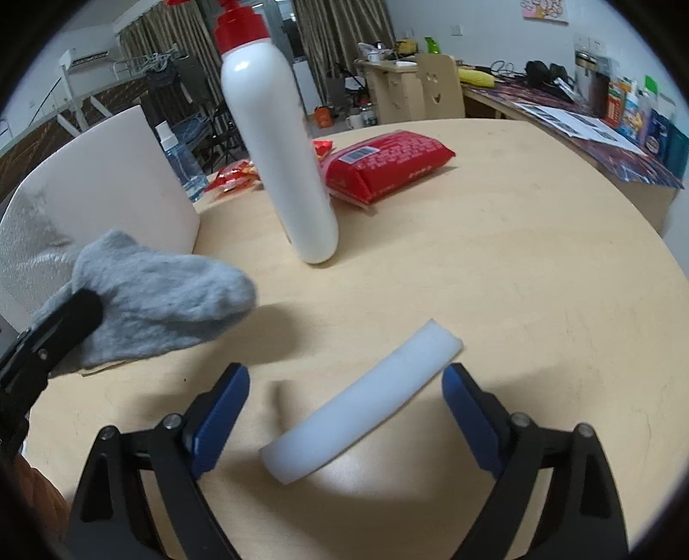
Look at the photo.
From the camera, how far is the spot at pixel (317,291)?
=> 0.158 meters
Estimate the distance between the camera and the white foam strip at (366,401).
=> 0.106 meters
Tell me how far into the scene the round wooden table at (538,280) sits, measured from the camera.
=> 0.129 meters
Estimate the distance between the camera and the red wipes pack at (388,163).
=> 0.185 meters
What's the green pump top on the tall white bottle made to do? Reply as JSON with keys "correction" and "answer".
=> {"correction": "the pump top is red, not green", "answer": "dispense what's in the bottle"}
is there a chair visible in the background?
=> Yes, there's a light wooden chair by the desk at the back.
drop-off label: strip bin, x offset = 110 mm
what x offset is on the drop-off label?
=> The x offset for the strip bin is 110 mm.
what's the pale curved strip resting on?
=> It's resting on the light wood tabletop.
